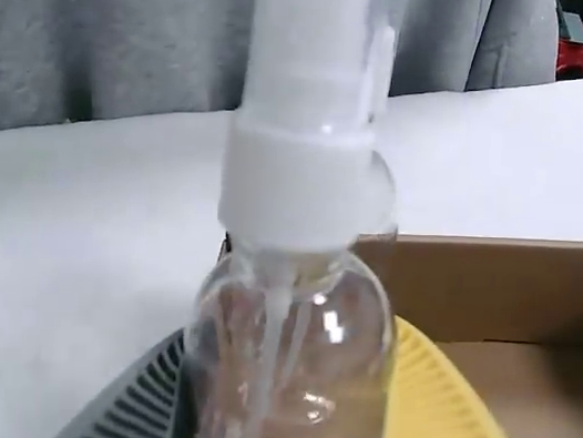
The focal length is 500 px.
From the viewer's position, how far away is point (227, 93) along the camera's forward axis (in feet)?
1.09

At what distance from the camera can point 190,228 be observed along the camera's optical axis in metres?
0.25

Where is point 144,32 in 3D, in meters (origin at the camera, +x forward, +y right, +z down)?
(0.281, -0.082, -0.104)

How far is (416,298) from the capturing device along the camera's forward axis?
0.627 feet

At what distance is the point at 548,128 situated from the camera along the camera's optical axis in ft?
1.21

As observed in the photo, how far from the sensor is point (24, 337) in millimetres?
190

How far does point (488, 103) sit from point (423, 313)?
255 millimetres

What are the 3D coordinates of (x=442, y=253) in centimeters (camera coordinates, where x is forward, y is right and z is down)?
(17.7, 5.3, 1.2)

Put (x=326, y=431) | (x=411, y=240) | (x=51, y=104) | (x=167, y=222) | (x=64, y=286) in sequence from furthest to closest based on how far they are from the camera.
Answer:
(x=51, y=104) > (x=167, y=222) > (x=64, y=286) > (x=411, y=240) > (x=326, y=431)

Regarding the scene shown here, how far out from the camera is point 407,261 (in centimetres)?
18.0

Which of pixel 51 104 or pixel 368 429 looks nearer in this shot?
pixel 368 429

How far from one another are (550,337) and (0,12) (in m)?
0.30

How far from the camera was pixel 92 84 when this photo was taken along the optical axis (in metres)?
0.30

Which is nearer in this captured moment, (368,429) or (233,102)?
(368,429)

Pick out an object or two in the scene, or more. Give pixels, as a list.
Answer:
- clear bottle (287, 359)

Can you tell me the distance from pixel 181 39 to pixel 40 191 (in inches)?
4.57

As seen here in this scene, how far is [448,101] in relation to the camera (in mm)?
392

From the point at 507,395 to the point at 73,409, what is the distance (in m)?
0.16
